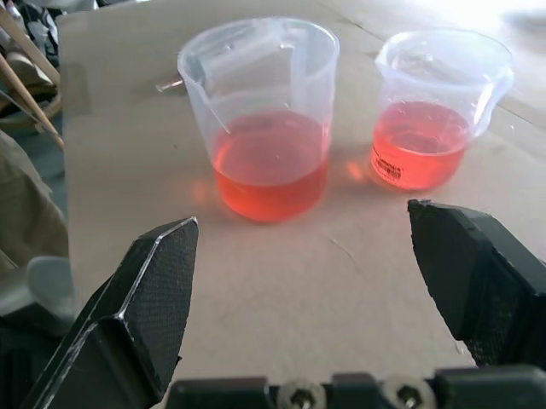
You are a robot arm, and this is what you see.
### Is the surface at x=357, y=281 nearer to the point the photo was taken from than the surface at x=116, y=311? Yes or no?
no

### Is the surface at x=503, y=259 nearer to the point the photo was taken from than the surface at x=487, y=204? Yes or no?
yes

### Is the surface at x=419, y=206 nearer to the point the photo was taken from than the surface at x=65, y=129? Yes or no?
yes

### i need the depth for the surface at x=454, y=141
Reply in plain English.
The depth is 0.218 meters.

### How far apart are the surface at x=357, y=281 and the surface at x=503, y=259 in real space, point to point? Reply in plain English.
approx 0.144 meters

